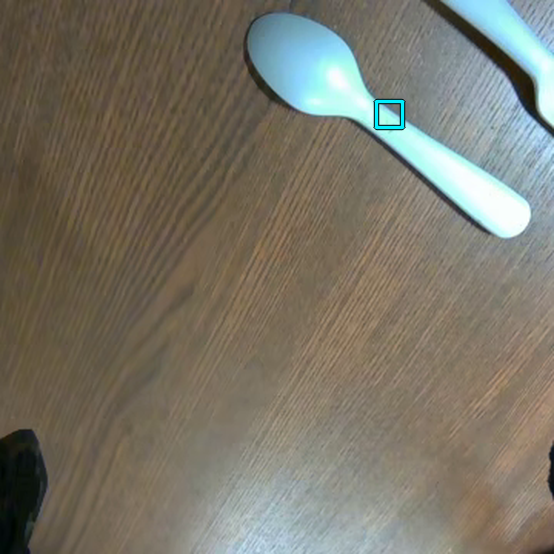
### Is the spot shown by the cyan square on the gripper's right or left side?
right

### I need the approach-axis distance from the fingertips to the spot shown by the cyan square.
about 6.4 inches

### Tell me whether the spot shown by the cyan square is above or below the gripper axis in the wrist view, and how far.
up 1.7 inches

